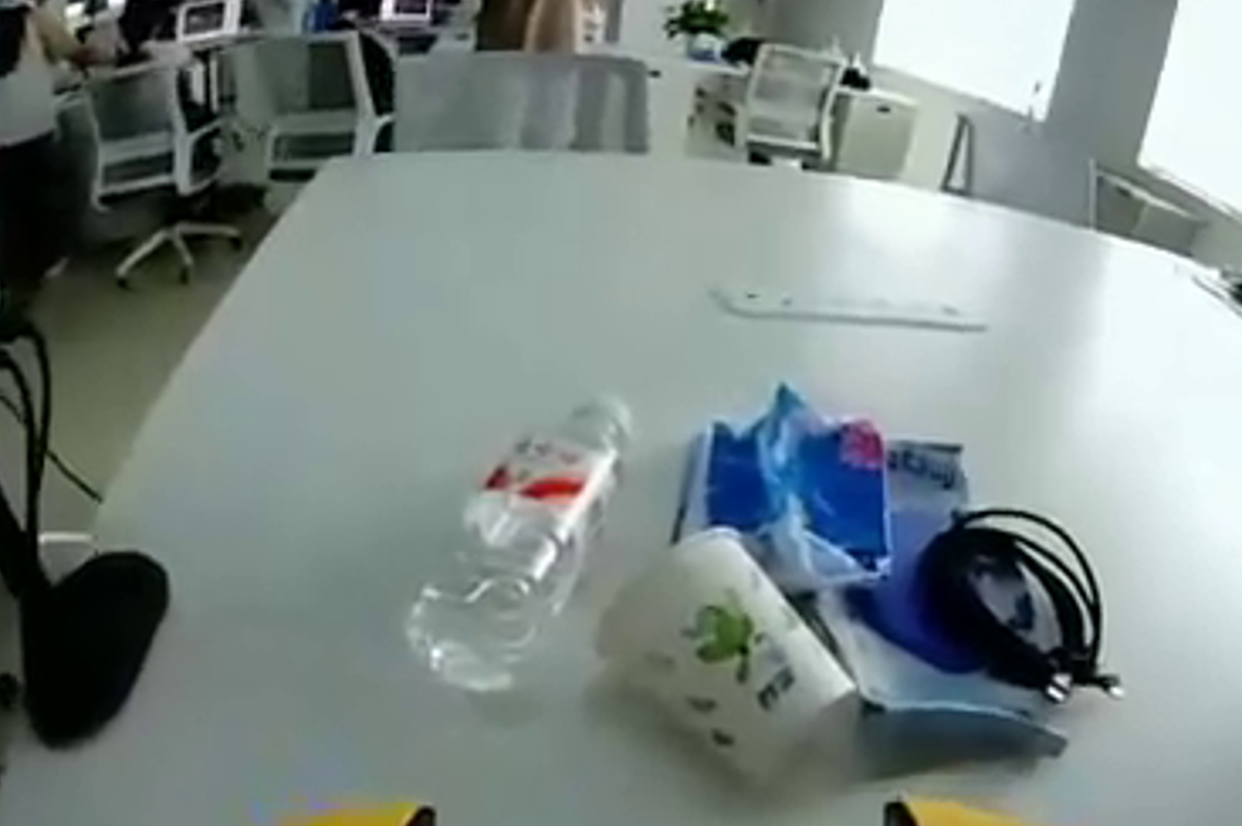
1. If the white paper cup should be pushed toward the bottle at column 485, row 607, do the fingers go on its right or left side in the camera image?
right
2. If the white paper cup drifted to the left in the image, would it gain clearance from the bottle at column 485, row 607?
no
